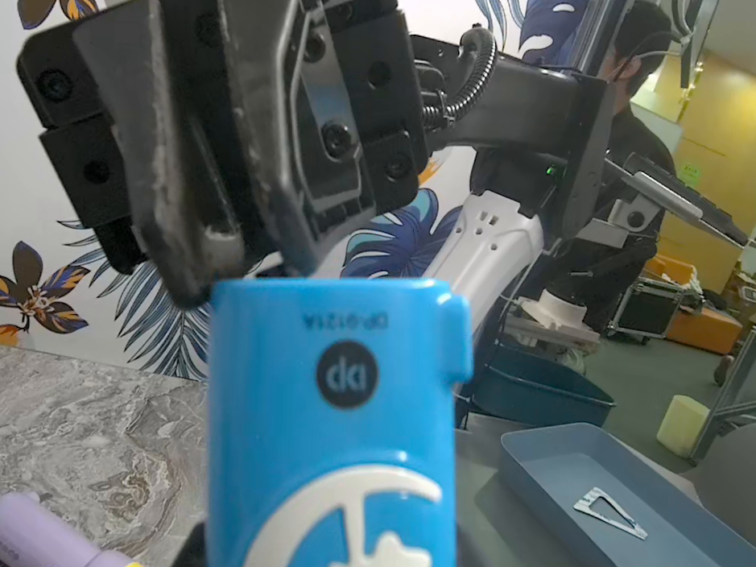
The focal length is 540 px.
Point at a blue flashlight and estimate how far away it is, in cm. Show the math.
Location: (329, 544)
Edges: (208, 517), (456, 522)
Span in the image = sqrt((456 - 208)^2 + (522 - 517)^2) = 248 px
Physical span: about 3.0 cm
Depth = focal length * physical span / span in the image = 540 * 3.0 / 248 = 6.5 cm
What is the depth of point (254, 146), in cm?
10.1
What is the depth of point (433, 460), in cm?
6.5
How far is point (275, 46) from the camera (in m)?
0.12
